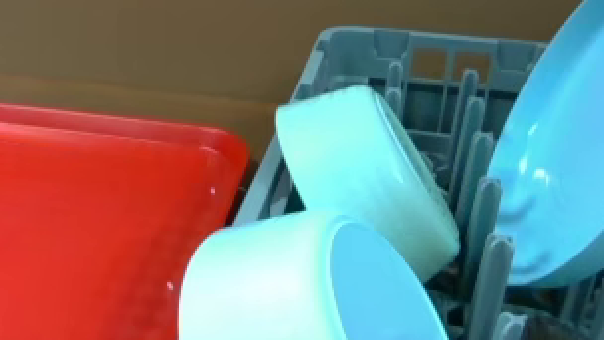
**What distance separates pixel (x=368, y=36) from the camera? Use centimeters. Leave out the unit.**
53.6

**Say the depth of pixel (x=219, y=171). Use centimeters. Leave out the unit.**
51.0

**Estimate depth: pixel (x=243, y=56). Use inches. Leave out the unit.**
24.6

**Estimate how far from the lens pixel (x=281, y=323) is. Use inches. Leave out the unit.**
8.0

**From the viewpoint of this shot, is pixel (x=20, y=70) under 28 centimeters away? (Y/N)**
N

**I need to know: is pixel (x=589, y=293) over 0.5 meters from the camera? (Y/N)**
N

